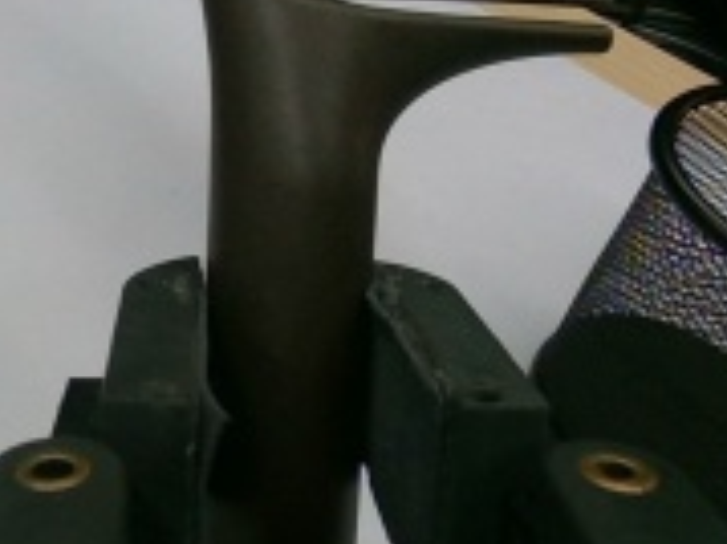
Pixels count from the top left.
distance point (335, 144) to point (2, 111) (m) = 0.30
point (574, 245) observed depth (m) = 0.36
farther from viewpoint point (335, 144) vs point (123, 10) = point (123, 10)
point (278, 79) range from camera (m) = 0.08
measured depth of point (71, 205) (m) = 0.31
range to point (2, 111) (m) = 0.34
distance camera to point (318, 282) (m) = 0.08
